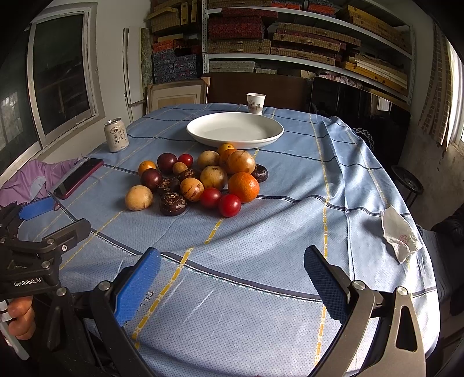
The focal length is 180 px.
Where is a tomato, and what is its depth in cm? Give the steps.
Pixel: (229, 206)
Edge pixels: (218, 205), (241, 205)
Size in the image = 241 - 218 = 23 px
Actual size: about 3.1 cm
Distance from the camera = focal length * actual size / size in the image = 180 * 3.1 / 23 = 24.3 cm
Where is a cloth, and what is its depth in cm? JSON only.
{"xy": [232, 302], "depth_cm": 14.9}
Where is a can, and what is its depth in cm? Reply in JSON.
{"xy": [115, 128], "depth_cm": 38.4}
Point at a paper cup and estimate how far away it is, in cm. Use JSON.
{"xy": [255, 100], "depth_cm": 59.2}
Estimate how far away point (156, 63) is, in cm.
132.2
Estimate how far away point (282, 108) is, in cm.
130.3
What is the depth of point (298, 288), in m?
0.162
